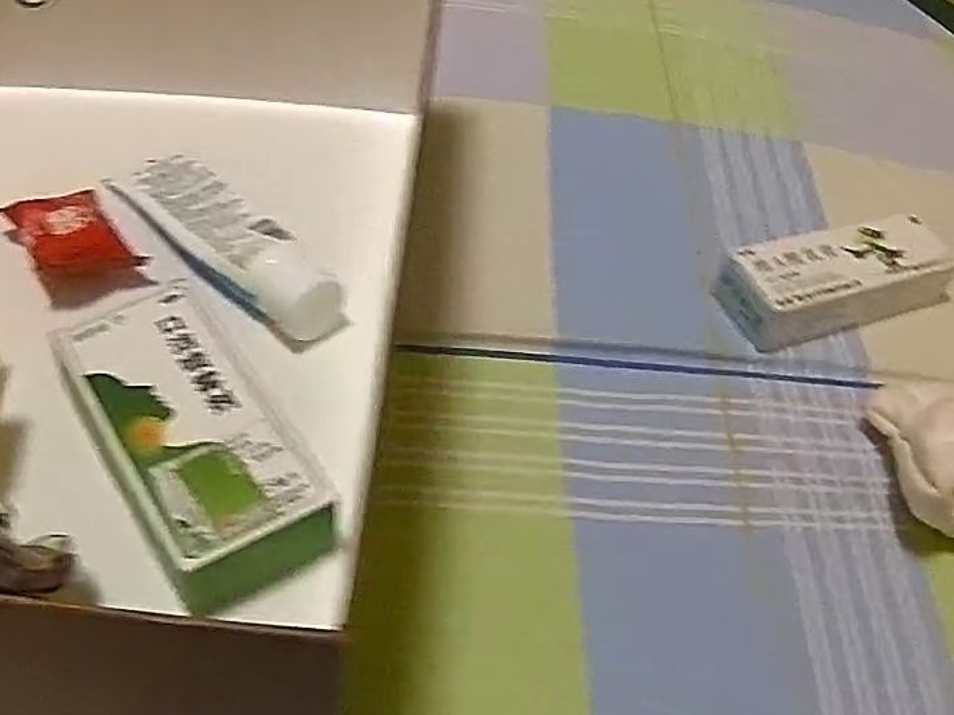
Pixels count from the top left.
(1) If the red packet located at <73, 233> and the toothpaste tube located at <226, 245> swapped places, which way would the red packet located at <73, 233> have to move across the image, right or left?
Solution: Right
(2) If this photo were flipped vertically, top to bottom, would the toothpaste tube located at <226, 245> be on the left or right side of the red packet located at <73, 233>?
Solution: Right
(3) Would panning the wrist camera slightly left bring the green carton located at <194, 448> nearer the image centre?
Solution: Yes
